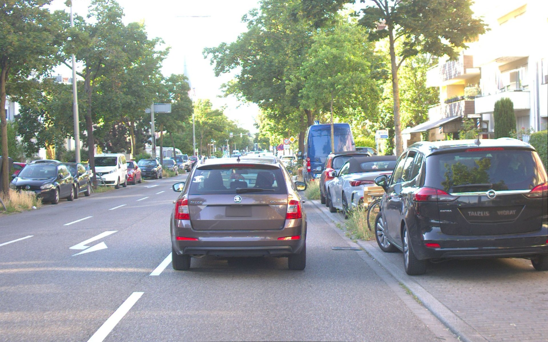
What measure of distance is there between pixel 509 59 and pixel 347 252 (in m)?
38.8

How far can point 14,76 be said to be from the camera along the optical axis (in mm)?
32393

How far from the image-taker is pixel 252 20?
172ft

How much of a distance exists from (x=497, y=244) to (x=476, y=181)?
0.76m

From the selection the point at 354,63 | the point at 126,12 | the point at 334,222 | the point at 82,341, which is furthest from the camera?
the point at 126,12

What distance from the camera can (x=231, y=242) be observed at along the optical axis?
11.4m

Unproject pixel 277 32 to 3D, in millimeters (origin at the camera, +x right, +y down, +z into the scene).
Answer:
(270, -6843, 49859)

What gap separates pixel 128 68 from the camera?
4603cm

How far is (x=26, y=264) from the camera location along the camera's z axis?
13487mm

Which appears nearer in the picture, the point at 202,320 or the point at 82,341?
the point at 82,341

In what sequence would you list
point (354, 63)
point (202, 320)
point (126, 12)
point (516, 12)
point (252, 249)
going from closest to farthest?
point (202, 320) → point (252, 249) → point (354, 63) → point (126, 12) → point (516, 12)

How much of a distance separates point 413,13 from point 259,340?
1175 cm

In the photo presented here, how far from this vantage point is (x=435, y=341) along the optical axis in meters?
7.97

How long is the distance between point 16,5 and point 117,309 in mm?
25078

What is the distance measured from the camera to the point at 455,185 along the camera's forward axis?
1123cm

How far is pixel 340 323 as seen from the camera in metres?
8.80

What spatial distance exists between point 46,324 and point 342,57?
25943 mm

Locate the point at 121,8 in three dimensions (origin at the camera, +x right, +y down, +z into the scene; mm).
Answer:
(-7225, -7582, 46988)

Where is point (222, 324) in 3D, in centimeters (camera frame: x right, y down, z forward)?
(-44, 140, 878)

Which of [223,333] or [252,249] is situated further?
[252,249]

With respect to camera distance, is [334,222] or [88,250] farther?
[334,222]

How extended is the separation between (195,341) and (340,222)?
46.9ft

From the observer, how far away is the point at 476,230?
11100 millimetres
